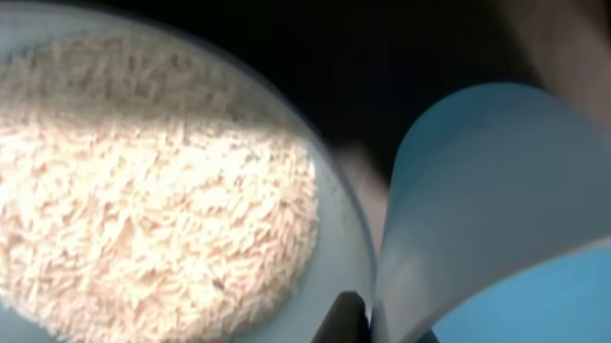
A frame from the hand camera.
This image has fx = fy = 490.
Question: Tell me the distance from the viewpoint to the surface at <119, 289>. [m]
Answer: It's about 0.148 meters away.

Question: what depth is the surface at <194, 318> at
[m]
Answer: It's 0.153 meters away.

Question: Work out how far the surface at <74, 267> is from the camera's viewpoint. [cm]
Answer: I'd say 14.3 centimeters.

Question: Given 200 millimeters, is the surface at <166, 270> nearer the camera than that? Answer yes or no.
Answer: yes

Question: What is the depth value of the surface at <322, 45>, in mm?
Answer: The camera is 129 millimeters from the surface at <322, 45>.

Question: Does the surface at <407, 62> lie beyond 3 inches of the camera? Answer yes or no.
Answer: yes

